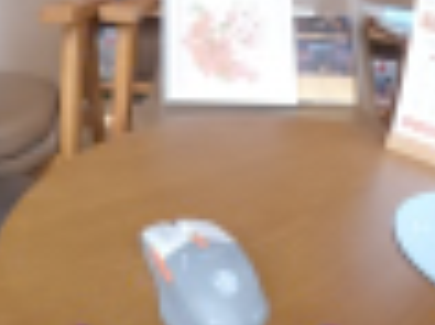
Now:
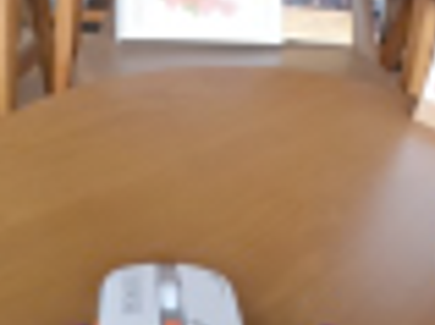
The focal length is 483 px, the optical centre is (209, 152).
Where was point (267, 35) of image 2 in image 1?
[284, 98]
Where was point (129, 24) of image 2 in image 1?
[173, 90]
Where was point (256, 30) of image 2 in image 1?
[275, 93]
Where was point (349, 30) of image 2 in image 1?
[352, 91]
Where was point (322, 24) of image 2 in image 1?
[328, 88]
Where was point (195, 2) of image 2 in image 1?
[226, 71]
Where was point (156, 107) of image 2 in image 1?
[203, 140]
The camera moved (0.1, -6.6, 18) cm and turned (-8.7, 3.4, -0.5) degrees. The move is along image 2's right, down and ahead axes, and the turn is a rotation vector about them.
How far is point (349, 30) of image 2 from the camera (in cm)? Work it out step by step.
Same point in image 1: (352, 91)
Lens distortion: too large to triangulate
Depth by eye ≈ 84.9 cm
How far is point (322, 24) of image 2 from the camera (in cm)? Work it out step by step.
Same point in image 1: (328, 88)
Lens distortion: too large to triangulate
Depth by eye ≈ 84.0 cm
